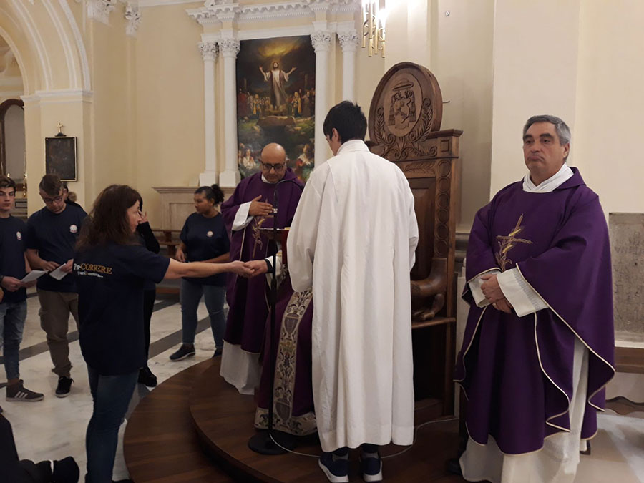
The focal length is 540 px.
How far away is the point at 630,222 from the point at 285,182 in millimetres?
2346

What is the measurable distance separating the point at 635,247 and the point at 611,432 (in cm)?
125

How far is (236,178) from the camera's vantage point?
432 inches

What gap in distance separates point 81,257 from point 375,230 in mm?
1425

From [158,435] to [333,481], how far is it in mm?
1411

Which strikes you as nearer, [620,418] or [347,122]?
[347,122]

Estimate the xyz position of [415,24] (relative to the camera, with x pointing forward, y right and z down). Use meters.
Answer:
(3.93, 0.68, -1.58)

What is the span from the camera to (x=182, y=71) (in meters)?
11.3

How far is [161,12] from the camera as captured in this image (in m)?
11.2

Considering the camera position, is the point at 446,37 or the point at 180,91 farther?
the point at 180,91

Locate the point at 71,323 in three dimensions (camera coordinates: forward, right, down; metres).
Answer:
(7.36, -3.42, 1.12)

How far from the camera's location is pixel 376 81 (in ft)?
33.7

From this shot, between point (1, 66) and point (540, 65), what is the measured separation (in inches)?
608

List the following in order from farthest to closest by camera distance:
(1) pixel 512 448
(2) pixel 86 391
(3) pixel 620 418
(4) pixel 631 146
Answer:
(2) pixel 86 391, (3) pixel 620 418, (4) pixel 631 146, (1) pixel 512 448

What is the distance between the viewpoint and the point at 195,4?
11.1 m

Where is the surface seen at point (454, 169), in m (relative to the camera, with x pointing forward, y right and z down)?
(3.28, 0.80, -0.44)

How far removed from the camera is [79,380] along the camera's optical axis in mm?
4871

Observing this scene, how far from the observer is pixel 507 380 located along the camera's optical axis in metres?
2.53

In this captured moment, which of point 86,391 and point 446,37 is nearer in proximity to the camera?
point 446,37

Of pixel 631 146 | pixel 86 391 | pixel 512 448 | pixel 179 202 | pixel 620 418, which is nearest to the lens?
pixel 512 448

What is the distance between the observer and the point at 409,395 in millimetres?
2627

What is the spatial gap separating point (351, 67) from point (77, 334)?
6.88m

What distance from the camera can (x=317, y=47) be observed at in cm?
1045
